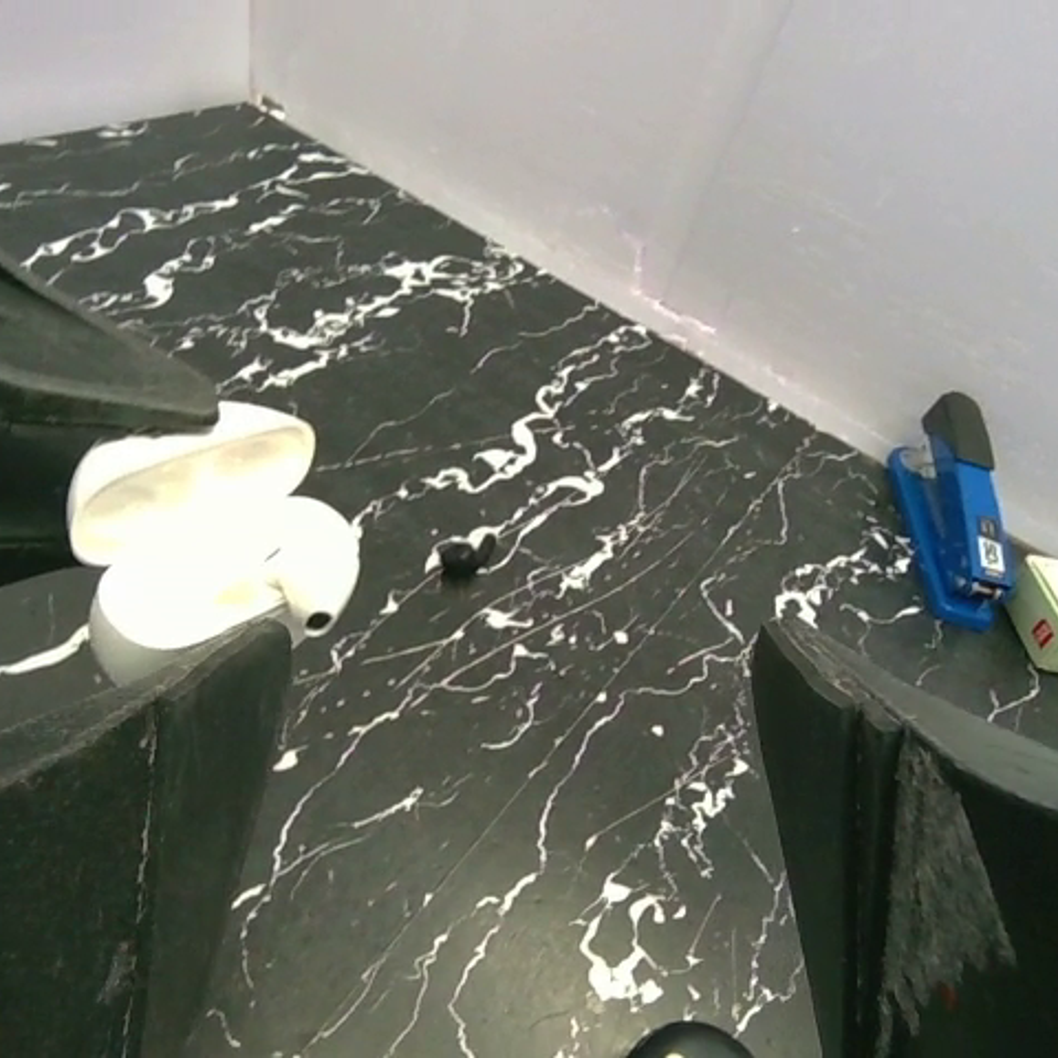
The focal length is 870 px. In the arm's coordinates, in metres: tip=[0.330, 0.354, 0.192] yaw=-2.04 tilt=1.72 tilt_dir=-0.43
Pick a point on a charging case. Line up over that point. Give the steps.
Charging case: at (197, 527)
Spot straight below the gripper: (398, 1006)
Error right in the image: about -0.058 m
Error up in the image: about 0.015 m
Image right, in the arm's axes = (cos(yaw), sin(yaw)) = (cos(-2.04), sin(-2.04)) = (-0.452, -0.892)
Image up, in the arm's axes = (-sin(yaw), cos(yaw)) = (0.892, -0.452)
Move = error right * image right + error up * image up = -0.058 * (-0.452, -0.892) + 0.015 * (0.892, -0.452) = (0.040, 0.045) m
Goal = tip + move = (0.330, 0.354) + (0.040, 0.045) = (0.370, 0.399) m
Distance to move = sqrt(0.040^2 + 0.045^2) = 0.060 m
Lined up to begin with (within 0.02 m)? 0.060 >= 0.02, so no
